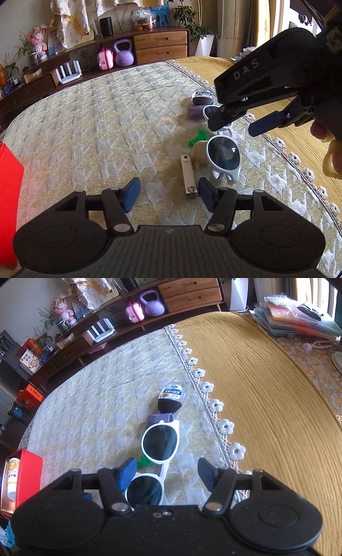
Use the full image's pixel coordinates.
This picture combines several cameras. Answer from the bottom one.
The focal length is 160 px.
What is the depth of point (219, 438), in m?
0.18
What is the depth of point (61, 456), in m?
0.27
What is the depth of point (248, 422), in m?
0.18
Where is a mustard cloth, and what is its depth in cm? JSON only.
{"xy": [267, 397], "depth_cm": 18.5}
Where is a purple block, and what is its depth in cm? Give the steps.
Location: (159, 419)
Edges: (146, 422), (172, 414)
Apparent size = √((172 − 146)² + (422 − 414)²) = 27 px
Physical size ≈ 3.7 cm
Distance from the camera = focal length × physical size / apparent size = 160 × 3.7 / 27 = 21.9 cm
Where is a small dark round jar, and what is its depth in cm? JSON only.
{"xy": [172, 397], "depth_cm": 21.7}
